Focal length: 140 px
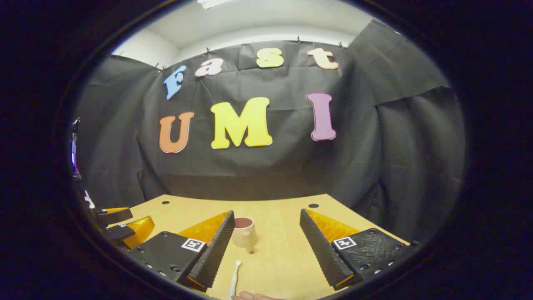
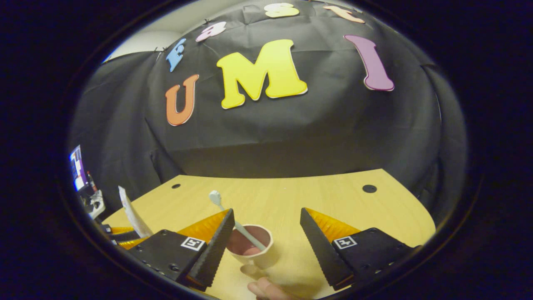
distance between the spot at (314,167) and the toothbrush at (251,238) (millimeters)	390
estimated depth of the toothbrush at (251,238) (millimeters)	177
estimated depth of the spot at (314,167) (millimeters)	494
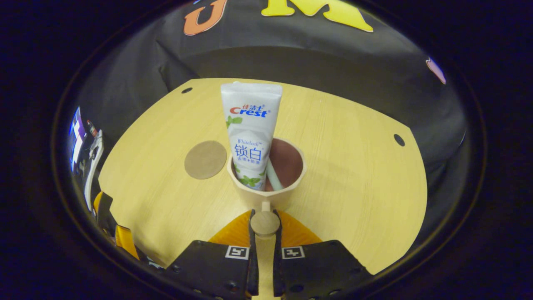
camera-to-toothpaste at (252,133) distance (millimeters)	95
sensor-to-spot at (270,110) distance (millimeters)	82
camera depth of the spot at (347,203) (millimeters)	192
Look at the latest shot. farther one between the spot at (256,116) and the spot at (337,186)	spot at (337,186)
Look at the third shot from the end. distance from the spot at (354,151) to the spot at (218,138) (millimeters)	784
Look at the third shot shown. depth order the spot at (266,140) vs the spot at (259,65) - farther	spot at (259,65)
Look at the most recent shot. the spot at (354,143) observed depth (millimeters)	270
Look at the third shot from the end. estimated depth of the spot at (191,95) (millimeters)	757
